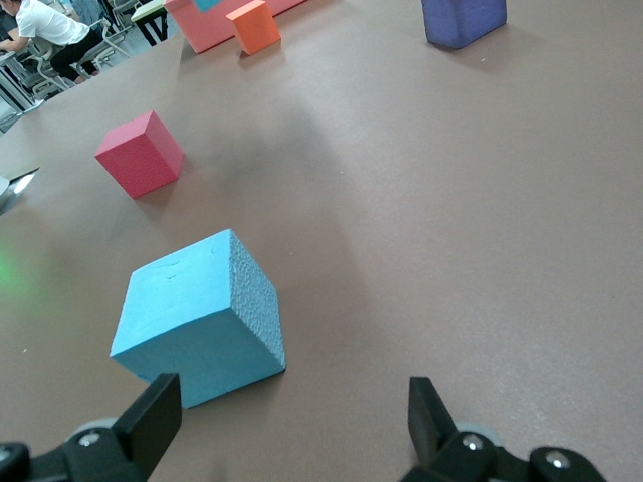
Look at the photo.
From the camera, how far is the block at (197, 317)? It's about 17.0 cm away.
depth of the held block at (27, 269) I don't see any held block in this image.
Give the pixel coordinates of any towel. I can't see the towel here.
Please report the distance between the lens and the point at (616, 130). Looks like 24.1 cm.
